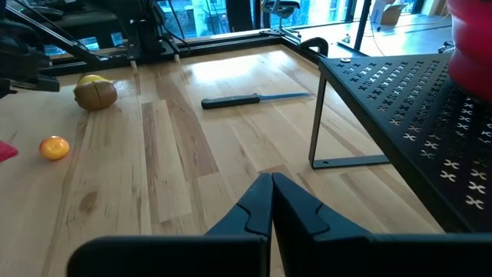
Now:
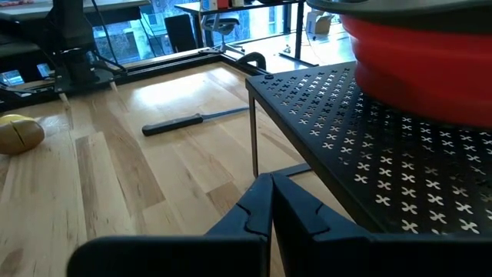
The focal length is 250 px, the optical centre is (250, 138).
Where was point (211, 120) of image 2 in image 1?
[267, 101]
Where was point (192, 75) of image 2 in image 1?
[251, 54]
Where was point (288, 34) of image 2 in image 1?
[350, 22]
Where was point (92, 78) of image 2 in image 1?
[159, 49]
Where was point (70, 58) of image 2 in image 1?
[143, 28]
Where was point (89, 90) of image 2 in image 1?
[155, 60]
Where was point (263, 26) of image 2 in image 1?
[323, 12]
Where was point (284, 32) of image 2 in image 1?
[346, 20]
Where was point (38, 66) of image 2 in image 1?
[112, 35]
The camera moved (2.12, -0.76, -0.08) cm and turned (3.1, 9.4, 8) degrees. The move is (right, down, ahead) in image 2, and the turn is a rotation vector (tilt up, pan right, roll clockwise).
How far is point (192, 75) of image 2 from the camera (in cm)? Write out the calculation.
Match in image 1: (251, 54)
Lens distortion: small
Corrected for the turn = (251, 54) rotated by (-3.1, -9.4, -8) degrees = (199, 71)
Disparity in x = 199 - 192 = 7 px, too small to triangulate
Estimated depth ~ 67.7 cm
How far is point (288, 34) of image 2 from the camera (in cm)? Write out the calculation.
Match in image 1: (350, 22)
Lens distortion: small
Corrected for the turn = (350, 22) rotated by (-3.1, -9.4, -8) degrees = (289, 34)
Disparity in x = 289 - 288 = 1 px, too small to triangulate
Estimated depth ~ 392.9 cm
